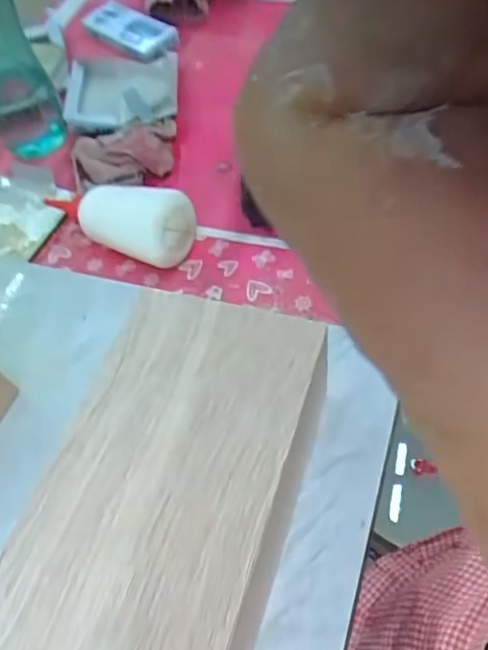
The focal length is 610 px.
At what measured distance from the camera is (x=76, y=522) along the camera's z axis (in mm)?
311

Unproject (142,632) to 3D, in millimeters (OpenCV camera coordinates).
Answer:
(-47, 143, 282)

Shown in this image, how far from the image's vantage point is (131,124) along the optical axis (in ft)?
2.07

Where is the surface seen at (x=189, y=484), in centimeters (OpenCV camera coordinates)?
(-2.9, 8.4, 31.9)

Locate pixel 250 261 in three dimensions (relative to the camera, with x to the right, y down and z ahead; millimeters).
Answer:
(6, -55, 538)

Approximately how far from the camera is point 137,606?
0.29m

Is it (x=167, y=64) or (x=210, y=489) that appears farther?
(x=167, y=64)

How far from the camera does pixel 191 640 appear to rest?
0.921 feet

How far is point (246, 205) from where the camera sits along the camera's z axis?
521mm

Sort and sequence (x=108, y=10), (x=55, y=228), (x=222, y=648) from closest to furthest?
1. (x=222, y=648)
2. (x=55, y=228)
3. (x=108, y=10)

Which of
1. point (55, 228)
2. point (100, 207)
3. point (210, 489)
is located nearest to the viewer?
point (210, 489)

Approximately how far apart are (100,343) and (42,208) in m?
0.20

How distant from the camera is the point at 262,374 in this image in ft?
1.16

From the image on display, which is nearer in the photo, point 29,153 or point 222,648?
point 222,648

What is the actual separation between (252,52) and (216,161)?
271 millimetres

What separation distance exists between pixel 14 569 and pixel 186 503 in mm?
89

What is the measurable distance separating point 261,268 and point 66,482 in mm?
269

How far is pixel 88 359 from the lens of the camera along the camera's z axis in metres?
0.48

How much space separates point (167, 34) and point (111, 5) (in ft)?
0.36

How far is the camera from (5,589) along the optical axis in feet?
0.97

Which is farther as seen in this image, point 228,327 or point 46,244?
point 46,244

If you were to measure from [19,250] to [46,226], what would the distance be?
0.03 metres

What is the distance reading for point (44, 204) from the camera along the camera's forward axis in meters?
0.61
